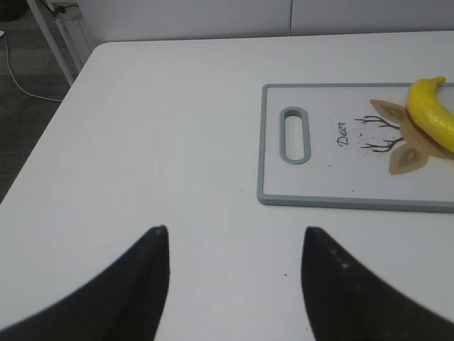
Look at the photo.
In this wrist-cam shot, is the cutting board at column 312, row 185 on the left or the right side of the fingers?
Right.
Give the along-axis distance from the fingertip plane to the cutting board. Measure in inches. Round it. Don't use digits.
Eleven inches.
